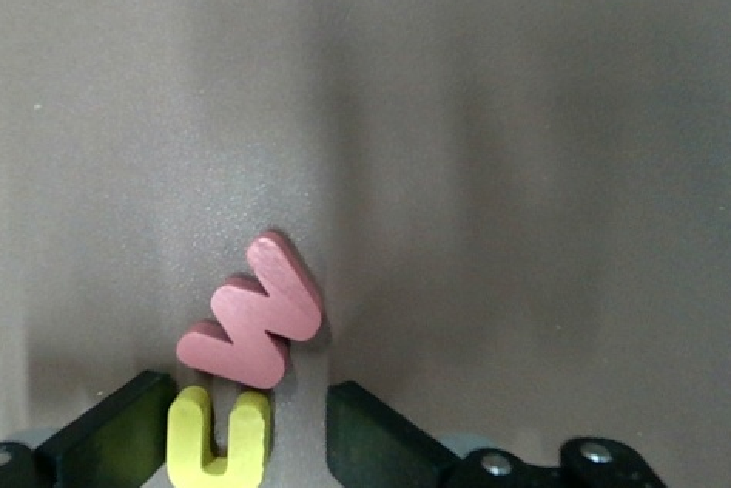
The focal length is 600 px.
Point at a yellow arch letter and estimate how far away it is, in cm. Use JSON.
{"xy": [218, 451], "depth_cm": 14.2}
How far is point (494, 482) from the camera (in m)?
0.102
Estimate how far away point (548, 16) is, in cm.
13.4
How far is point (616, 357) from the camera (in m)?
0.133
